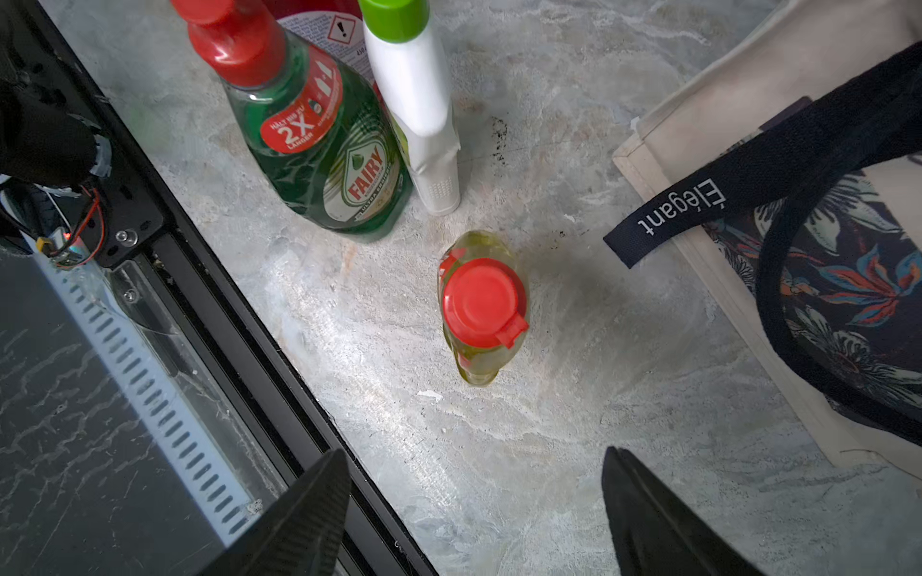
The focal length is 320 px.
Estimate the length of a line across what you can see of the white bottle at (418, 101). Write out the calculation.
Physical size ~ 3.4 cm
Endpoints: (389, 111), (451, 91)
Size in pixels = sqrt((451 - 389)**2 + (111 - 91)**2) = 65 px
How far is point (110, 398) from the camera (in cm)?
29.7
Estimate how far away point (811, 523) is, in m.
0.297
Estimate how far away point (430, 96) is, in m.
0.164
